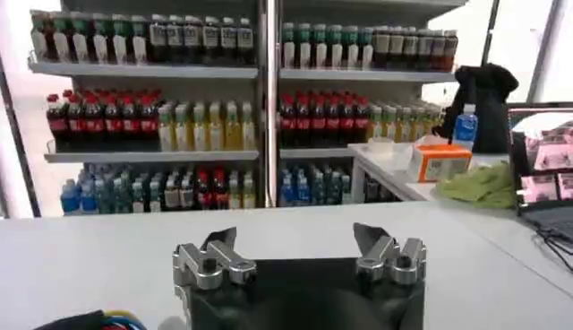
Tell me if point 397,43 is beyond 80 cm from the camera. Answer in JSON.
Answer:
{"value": true}
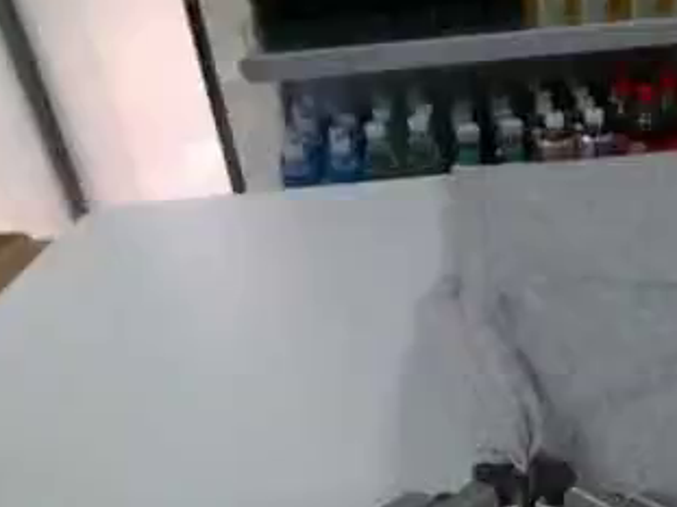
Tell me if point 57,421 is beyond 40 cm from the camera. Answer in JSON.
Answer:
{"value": false}
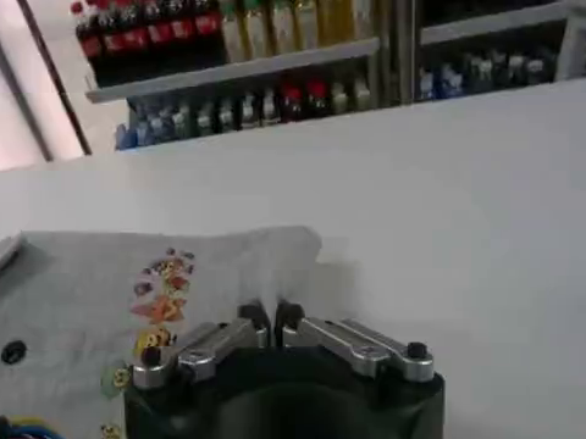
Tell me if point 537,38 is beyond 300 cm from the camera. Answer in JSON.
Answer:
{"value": false}
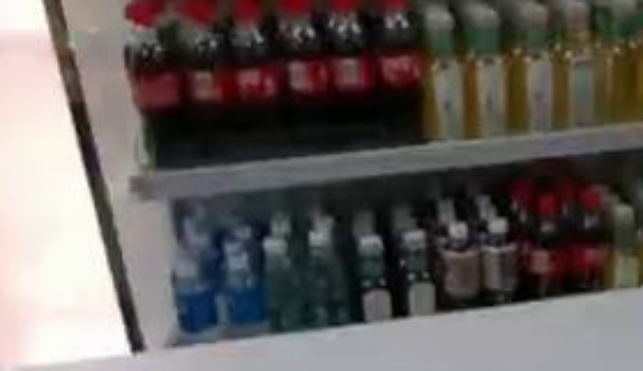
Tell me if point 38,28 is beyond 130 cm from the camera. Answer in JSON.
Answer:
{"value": true}
